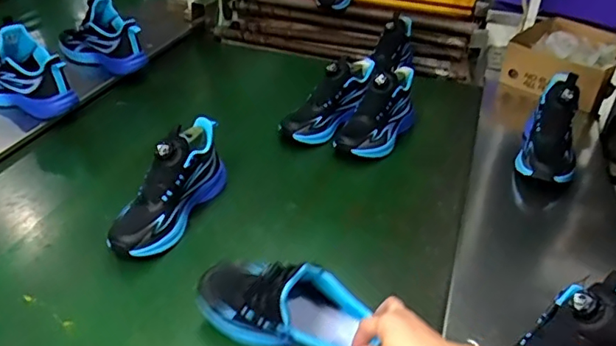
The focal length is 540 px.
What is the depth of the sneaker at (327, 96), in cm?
105.8
